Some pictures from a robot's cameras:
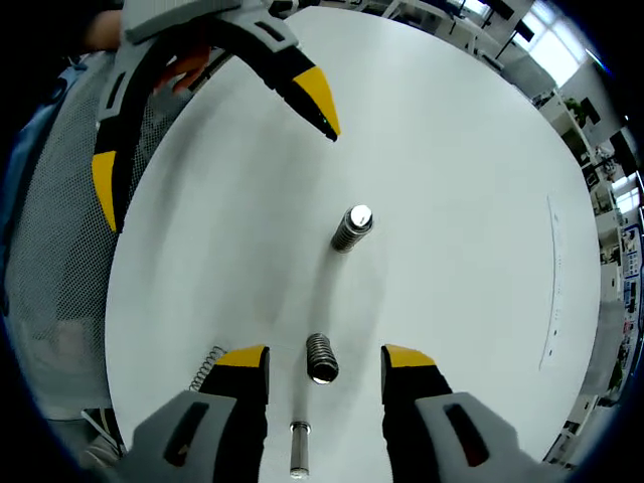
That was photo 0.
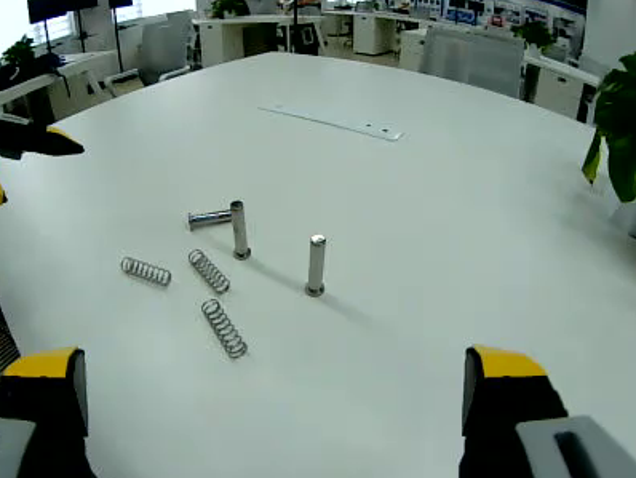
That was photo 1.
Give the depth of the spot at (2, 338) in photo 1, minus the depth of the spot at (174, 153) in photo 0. 62 mm.
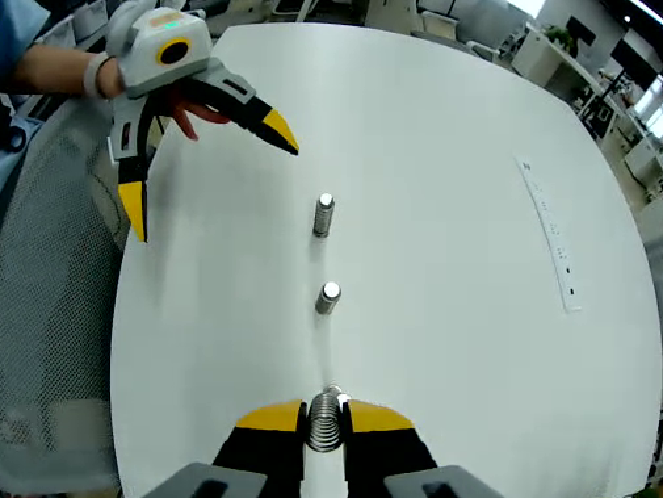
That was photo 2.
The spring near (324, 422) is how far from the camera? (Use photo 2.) Approximately 98 mm.
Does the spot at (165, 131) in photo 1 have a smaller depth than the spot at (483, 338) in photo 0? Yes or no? No.
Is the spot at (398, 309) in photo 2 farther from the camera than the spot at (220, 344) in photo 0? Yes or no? Yes.
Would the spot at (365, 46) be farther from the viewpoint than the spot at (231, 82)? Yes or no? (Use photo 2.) Yes.
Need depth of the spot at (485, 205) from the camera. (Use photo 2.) Approximately 340 mm.
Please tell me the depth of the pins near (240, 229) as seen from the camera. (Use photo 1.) Approximately 299 mm.
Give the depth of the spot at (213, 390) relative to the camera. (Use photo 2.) Approximately 212 mm.
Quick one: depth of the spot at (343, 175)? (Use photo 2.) Approximately 327 mm.
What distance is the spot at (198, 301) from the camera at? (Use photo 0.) Approximately 144 mm.
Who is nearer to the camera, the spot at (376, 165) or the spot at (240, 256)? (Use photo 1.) The spot at (240, 256).
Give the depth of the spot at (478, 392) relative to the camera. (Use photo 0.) Approximately 145 mm.
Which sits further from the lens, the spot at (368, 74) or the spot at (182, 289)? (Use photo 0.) The spot at (368, 74).
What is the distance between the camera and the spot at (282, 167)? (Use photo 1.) Approximately 464 mm.
